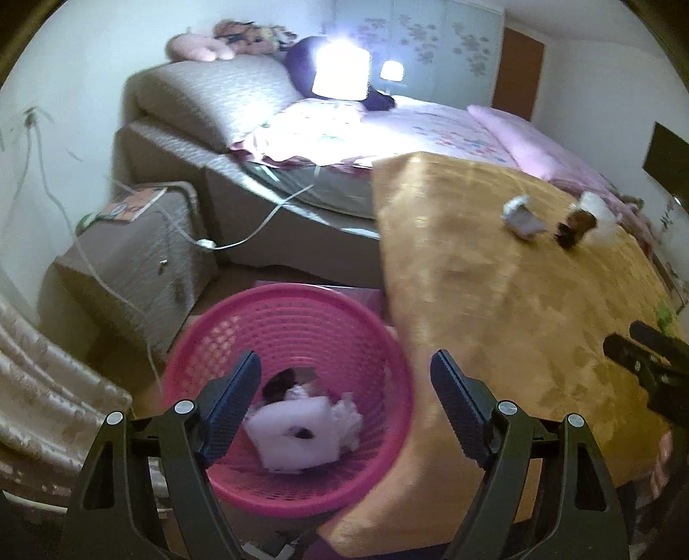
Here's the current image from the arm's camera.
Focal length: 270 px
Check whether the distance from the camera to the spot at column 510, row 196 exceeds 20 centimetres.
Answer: Yes
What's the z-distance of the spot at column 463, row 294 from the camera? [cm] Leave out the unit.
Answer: 18.4
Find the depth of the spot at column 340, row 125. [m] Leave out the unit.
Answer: 0.976
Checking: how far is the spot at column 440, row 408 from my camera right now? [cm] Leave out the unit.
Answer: 12.9
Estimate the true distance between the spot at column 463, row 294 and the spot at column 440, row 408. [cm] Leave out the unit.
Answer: 9.0
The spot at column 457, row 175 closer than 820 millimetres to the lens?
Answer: Yes
